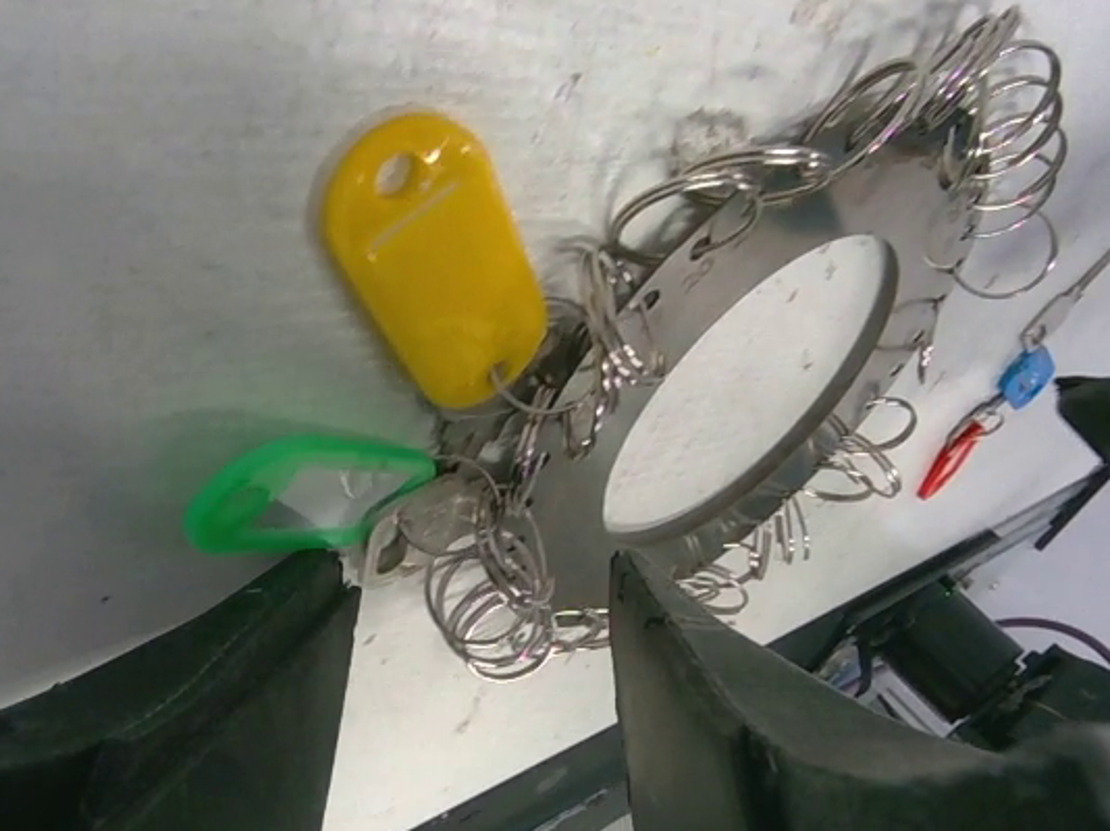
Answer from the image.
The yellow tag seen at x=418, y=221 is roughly 2.2 cm across.
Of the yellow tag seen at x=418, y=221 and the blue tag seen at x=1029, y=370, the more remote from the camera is the blue tag.
